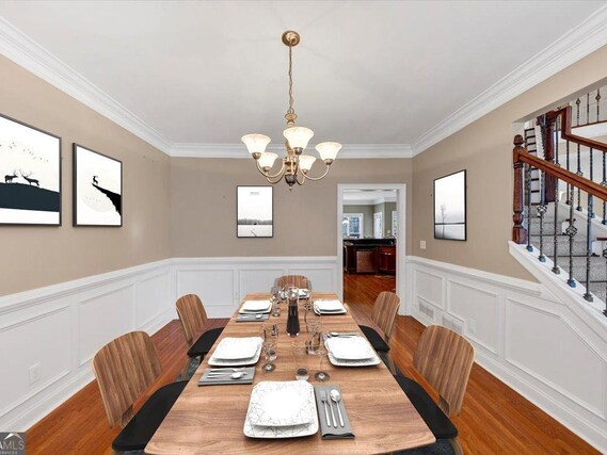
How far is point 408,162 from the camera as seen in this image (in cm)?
456

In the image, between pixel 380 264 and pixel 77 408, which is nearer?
pixel 77 408

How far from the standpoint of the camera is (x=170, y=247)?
4279 mm

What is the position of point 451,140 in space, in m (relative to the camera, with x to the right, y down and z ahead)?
(1.82, -1.08, 3.46)

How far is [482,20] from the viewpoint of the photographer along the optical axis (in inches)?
69.9

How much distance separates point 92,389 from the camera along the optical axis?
246cm

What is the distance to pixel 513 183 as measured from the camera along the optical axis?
2.50 metres

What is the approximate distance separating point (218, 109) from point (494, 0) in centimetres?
245

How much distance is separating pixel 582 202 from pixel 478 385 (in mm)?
2658

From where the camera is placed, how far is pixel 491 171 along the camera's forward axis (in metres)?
2.79

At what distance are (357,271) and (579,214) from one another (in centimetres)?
587

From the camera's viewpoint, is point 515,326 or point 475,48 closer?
point 475,48

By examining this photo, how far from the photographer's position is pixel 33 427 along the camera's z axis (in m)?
1.96

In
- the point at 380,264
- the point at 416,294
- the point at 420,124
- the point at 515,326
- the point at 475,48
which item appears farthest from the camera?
the point at 380,264

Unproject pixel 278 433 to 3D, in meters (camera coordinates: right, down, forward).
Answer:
(-0.08, 0.68, 0.91)

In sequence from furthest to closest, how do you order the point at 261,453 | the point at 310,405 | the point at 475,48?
the point at 475,48
the point at 310,405
the point at 261,453

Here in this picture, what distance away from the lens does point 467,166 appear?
3152 millimetres

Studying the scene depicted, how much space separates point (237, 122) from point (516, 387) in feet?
12.7

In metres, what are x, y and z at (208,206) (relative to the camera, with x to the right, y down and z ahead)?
(-1.51, -0.34, 4.38)

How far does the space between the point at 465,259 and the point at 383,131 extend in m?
1.93

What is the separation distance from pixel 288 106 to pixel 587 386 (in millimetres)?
3305

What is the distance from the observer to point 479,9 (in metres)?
1.68

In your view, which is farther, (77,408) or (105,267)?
(105,267)
